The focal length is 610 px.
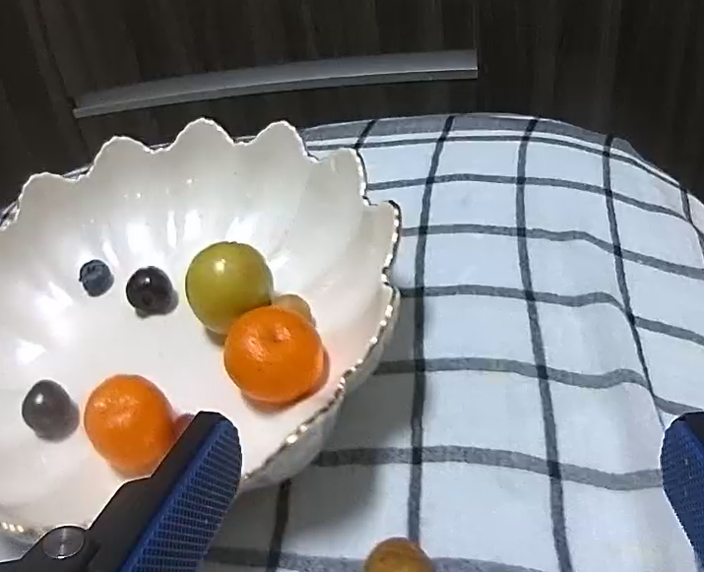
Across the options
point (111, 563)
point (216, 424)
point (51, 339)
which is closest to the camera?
point (111, 563)

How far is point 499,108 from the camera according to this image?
0.75 m

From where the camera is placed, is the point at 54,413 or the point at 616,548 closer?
the point at 616,548

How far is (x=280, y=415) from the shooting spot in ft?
0.93

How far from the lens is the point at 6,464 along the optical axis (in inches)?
10.62

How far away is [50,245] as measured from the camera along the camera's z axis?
37.4cm

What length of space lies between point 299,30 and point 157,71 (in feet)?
0.70

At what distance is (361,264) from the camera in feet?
1.02

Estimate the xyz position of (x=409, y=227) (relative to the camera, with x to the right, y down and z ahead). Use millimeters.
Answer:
(37, -37, 388)

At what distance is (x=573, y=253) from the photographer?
33.7cm

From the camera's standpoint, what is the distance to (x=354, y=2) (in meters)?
0.68

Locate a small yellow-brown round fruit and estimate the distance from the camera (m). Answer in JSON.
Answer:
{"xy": [399, 571], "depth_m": 0.207}

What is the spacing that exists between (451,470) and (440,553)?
0.133 feet

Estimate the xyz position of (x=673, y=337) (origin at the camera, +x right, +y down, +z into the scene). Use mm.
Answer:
(162, 28, 277)

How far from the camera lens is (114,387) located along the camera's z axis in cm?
26.8

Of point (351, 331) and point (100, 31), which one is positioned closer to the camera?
point (351, 331)

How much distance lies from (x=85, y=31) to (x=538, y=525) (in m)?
0.81

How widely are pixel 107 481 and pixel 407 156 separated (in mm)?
306
